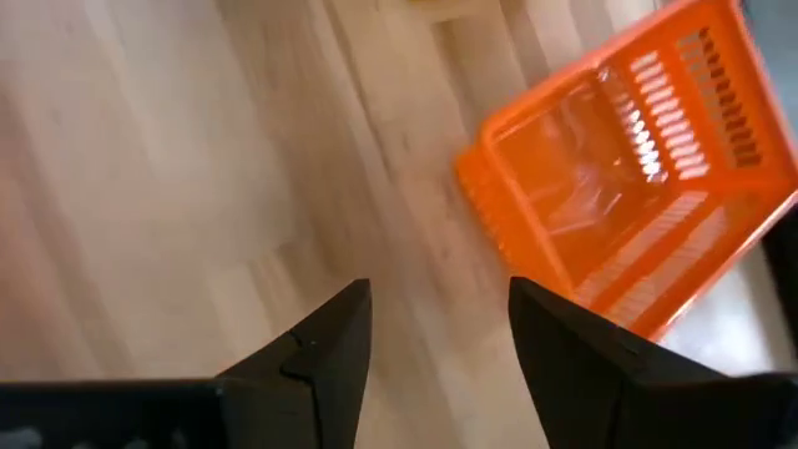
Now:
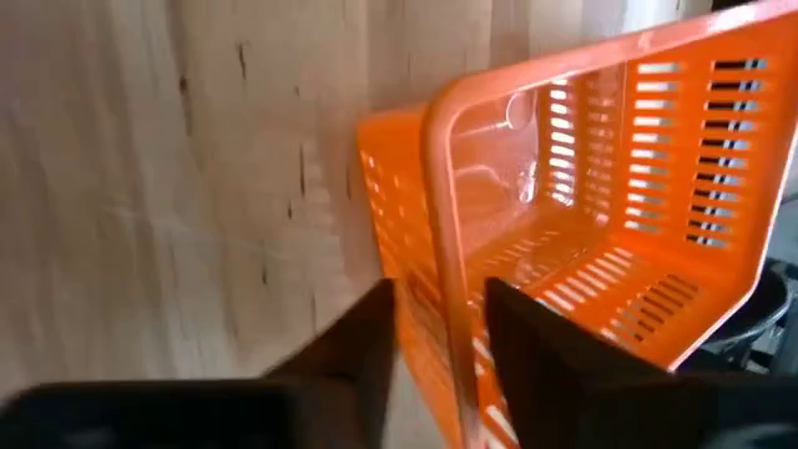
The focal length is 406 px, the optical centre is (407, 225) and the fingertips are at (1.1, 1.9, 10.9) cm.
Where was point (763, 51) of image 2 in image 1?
[704, 20]
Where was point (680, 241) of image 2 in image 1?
[726, 170]
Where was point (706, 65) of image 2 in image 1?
[672, 44]
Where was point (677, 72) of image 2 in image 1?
[656, 57]
